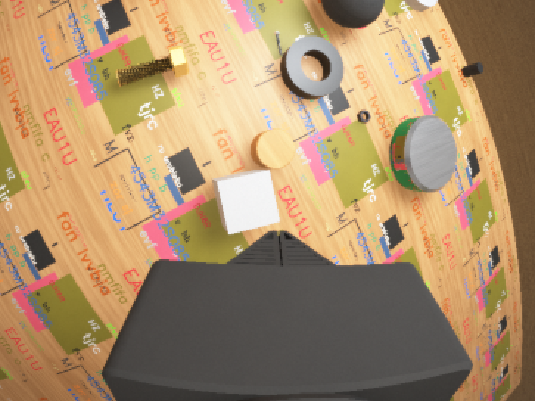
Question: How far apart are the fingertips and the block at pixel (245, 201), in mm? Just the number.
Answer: 85

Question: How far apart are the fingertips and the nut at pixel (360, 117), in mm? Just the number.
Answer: 196

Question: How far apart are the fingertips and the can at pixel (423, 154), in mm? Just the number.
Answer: 217

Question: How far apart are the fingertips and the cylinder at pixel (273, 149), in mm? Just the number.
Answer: 117

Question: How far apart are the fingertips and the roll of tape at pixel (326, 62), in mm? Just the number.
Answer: 201

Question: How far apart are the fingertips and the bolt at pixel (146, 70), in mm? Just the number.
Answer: 183

